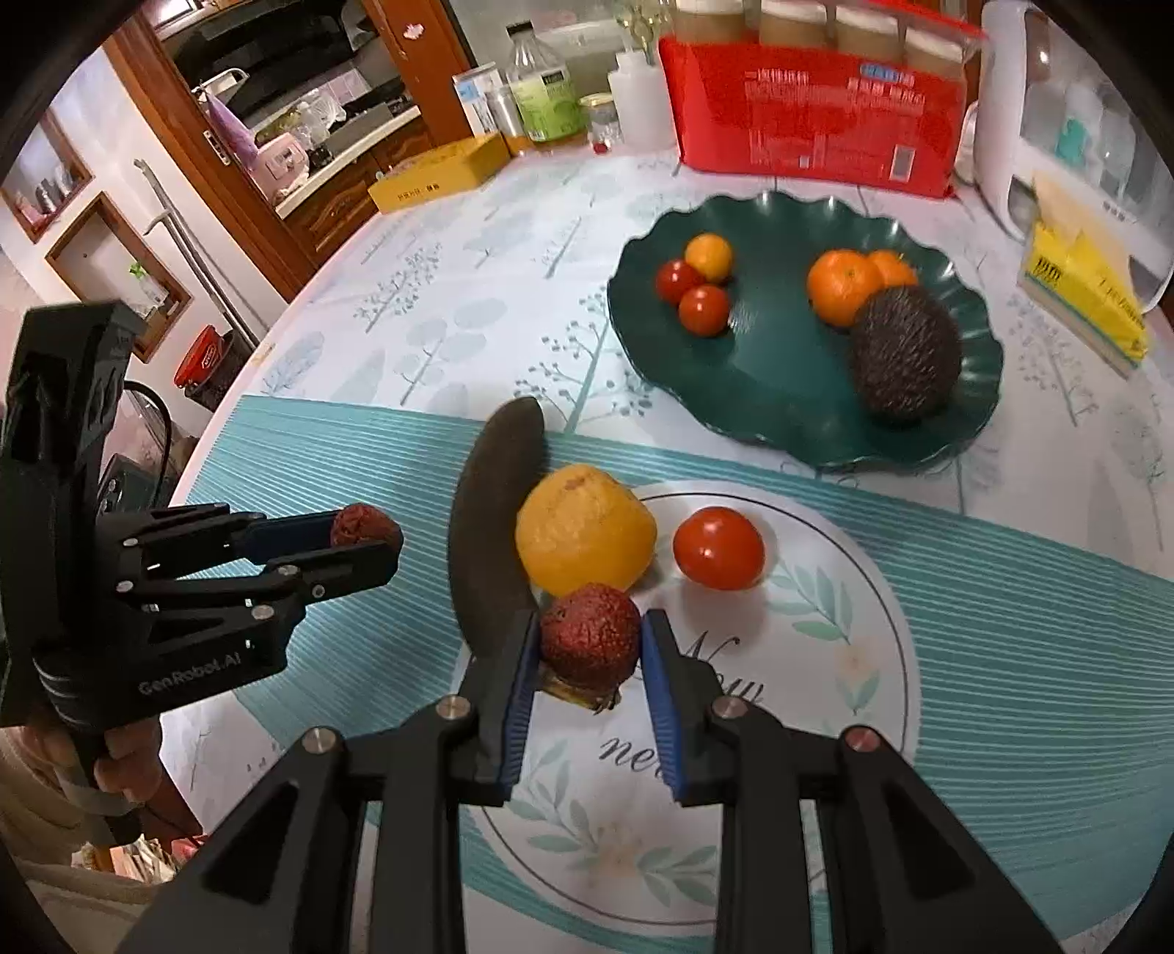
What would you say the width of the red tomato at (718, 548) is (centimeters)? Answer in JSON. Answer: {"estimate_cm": 3.7}
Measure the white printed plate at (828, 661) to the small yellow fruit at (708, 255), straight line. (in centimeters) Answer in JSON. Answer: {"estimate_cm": 22.8}
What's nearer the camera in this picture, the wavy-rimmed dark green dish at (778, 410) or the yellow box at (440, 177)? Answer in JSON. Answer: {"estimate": "wavy-rimmed dark green dish"}
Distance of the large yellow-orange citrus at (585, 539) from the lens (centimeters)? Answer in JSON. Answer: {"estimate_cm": 15.3}
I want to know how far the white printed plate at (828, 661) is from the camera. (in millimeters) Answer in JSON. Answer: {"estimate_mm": 155}
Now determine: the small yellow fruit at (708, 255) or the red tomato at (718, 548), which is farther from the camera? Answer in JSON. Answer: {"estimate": "small yellow fruit"}
